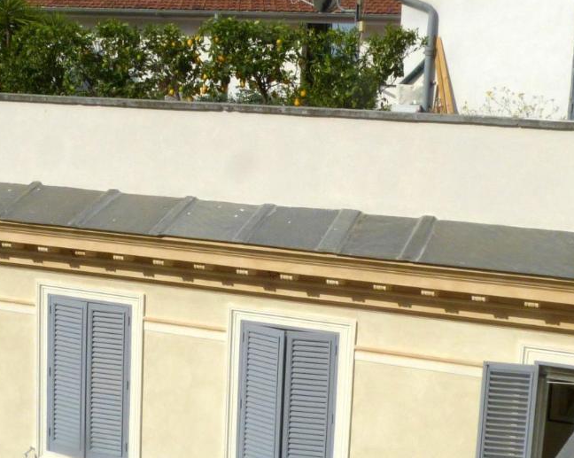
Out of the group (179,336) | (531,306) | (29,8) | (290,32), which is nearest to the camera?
(531,306)

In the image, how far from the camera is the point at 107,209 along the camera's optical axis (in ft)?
31.0

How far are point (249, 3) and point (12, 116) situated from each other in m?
11.8

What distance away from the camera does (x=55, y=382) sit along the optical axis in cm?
1002

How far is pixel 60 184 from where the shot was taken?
33.0 feet

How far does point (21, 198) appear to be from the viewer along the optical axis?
32.3 ft

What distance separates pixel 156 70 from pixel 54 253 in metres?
3.55

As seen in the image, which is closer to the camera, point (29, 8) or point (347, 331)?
point (347, 331)

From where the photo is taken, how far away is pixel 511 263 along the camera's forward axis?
25.9ft

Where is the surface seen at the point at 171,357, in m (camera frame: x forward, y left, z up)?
(9.50, 1.11, -1.23)

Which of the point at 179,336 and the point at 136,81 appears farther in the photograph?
the point at 136,81

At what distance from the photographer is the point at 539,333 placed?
8160 millimetres

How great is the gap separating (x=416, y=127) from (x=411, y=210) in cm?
72

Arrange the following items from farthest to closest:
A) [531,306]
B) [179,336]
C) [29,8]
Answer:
[29,8] > [179,336] > [531,306]

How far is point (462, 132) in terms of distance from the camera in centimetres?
856

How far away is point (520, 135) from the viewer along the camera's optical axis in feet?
27.5

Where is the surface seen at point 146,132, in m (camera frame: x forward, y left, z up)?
(9.64, 1.36, 0.94)

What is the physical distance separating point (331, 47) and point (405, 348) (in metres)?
4.60

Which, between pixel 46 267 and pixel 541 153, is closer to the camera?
pixel 541 153

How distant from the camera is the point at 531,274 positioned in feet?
25.5

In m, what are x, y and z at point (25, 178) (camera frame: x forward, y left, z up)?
(10.19, 2.70, 0.52)

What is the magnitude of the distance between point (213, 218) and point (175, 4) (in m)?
13.0

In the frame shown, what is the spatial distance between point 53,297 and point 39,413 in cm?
127
